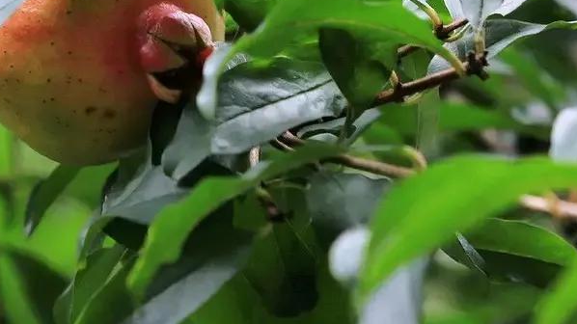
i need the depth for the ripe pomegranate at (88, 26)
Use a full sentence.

The ripe pomegranate at (88, 26) lies at roughly 41.7 centimeters from the camera.

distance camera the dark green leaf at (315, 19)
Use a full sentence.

The dark green leaf at (315, 19) appears at a camera distance of 39.0 centimeters.

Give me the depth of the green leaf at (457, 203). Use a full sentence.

The green leaf at (457, 203) lies at roughly 32.7 centimeters from the camera.

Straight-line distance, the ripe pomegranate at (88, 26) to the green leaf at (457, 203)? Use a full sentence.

The segment joining the ripe pomegranate at (88, 26) and the green leaf at (457, 203) has a length of 13.8 centimeters.

